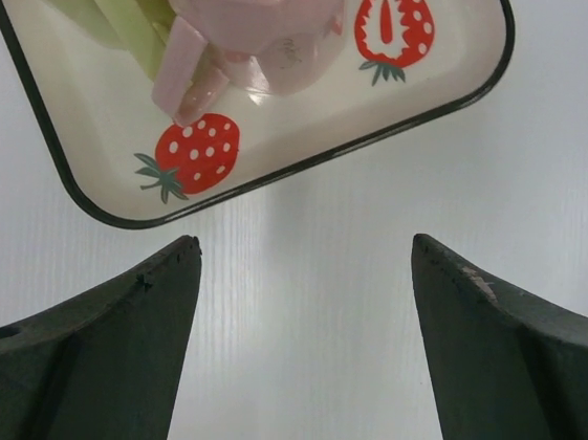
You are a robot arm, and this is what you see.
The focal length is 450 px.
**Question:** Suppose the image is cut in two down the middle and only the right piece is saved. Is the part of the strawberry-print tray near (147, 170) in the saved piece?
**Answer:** no

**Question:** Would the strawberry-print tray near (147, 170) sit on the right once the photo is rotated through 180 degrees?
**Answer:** yes

